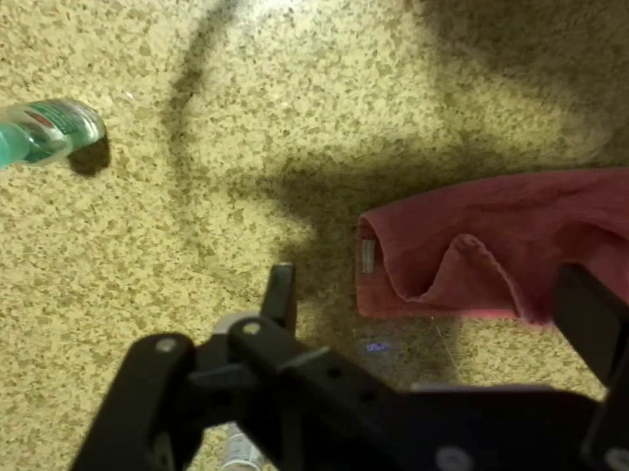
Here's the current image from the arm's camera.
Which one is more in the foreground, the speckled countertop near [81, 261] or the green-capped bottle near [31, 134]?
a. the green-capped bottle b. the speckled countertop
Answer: a
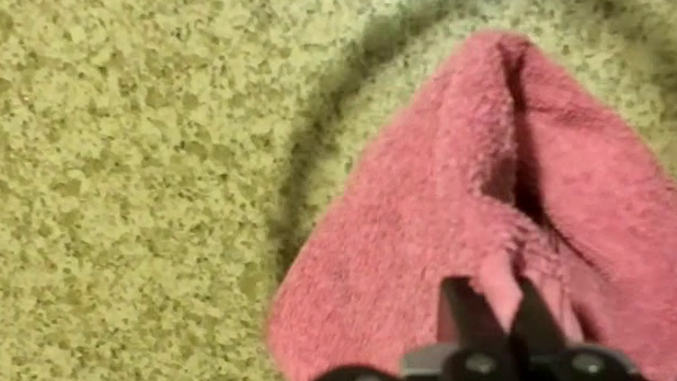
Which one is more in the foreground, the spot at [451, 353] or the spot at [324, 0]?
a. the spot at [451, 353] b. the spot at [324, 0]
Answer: a
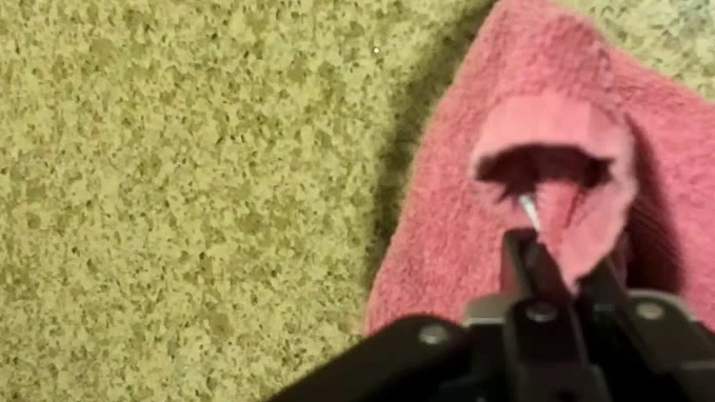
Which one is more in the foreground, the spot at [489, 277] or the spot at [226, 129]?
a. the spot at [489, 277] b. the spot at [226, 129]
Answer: a
